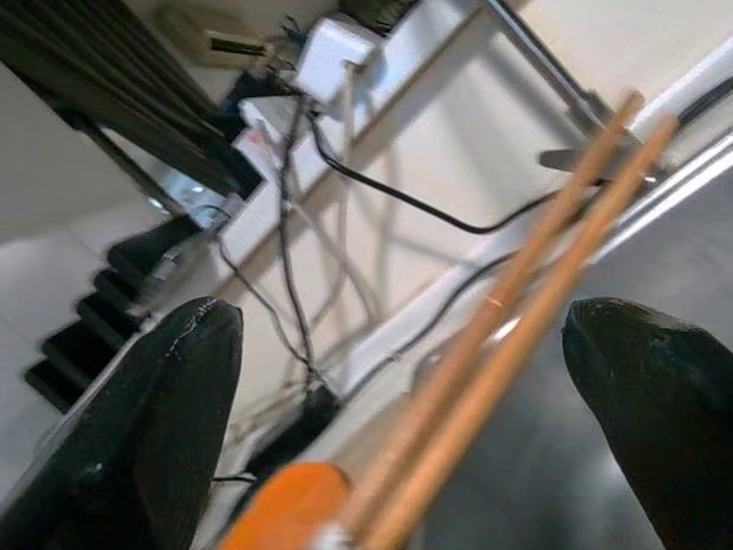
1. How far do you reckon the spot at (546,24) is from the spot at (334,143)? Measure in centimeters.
21.6 centimeters
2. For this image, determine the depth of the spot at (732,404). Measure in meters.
0.061 meters
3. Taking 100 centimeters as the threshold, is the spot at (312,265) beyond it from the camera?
No
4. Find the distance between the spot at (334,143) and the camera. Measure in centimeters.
46.0 centimeters
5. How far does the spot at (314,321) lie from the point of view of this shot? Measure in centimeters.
56.6 centimeters
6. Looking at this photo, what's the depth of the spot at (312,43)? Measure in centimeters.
41.8 centimeters
